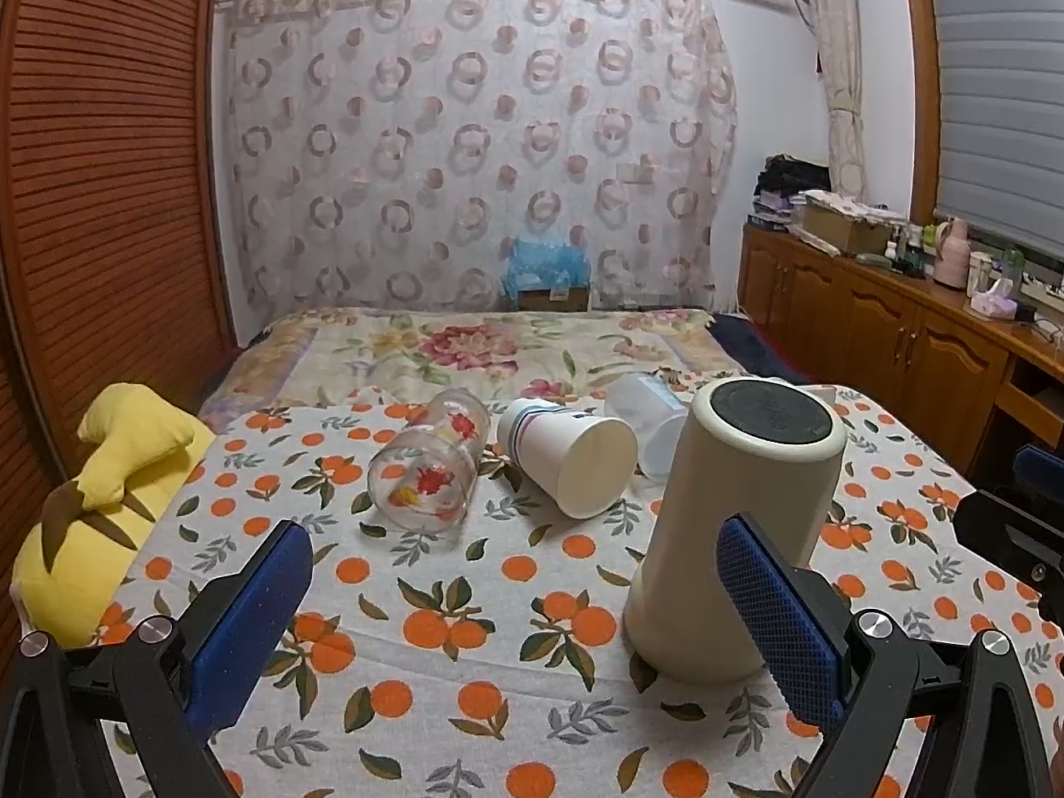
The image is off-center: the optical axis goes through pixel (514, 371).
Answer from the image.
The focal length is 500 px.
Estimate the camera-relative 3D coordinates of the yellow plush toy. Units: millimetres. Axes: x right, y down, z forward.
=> (-447, 103, 500)
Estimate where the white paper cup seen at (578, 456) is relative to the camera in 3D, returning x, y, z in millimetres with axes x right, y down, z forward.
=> (38, 46, 303)
